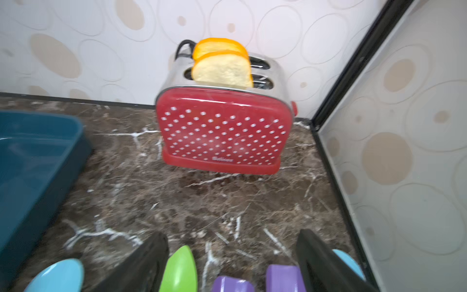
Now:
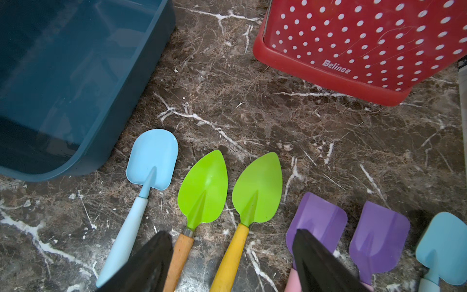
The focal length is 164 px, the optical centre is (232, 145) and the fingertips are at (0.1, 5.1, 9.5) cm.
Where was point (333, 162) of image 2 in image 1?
[242, 235]
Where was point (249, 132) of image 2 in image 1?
[164, 230]
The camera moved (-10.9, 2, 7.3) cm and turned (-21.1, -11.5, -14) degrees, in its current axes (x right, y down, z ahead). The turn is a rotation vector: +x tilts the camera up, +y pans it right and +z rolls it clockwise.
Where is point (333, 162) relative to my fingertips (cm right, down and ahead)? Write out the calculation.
Match in image 1: (242, 235)
Lens distortion: small
Without the rotation = (242, 235) rotated by (21.1, 11.5, 14) degrees = (259, 172)
Disparity in x = 259 - 333 = -74 px
Pixels from centre = 259 - 232 = 27 px
Depth = (focal length * move right - pixels from centre * move ahead) / disparity = (164 * (-10.9) - 27 * 7.3) / (-74) = (-1787.6 - 197.1) / (-74) = -1984.7 / (-74) = 26.8 cm
Right of the camera = (x - centre x) * depth / focal length = (333 - 232) * 26.8 / 164 = 16.5 cm
Down from the camera = (y - centre y) * depth / focal length = (162 - 145) * 26.8 / 164 = 2.8 cm
From the fingertips = (right, down, depth) - fingertips = (16.5, 2.8, 26.8) - (0.1, 5.1, 9.5) = (16.4, -2.3, 17.3) cm
Between the fingers? no
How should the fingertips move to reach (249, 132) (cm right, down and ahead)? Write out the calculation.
Match in image 1: (164, 230)
Lens distortion: small
Without the rotation = (164, 230) rotated by (21.1, 11.5, 14) degrees = (196, 149)
Disparity in x = 196 - 249 = -53 px
Pixels from centre = 196 - 232 = -36 px
Depth = (focal length * move right - pixels from centre * move ahead) / disparity = (164 * (-10.9) - (-36) * 7.3) / (-53) = (-1787.6 - (-262.8)) / (-53) = -1524.8 / (-53) = 28.8 cm
Right of the camera: about 3.0 cm
Down from the camera: about -2.1 cm
From the fingertips = (right, down, depth) - fingertips = (3.0, -2.1, 28.8) - (0.1, 5.1, 9.5) = (2.9, -7.2, 19.3) cm
Between the fingers? no
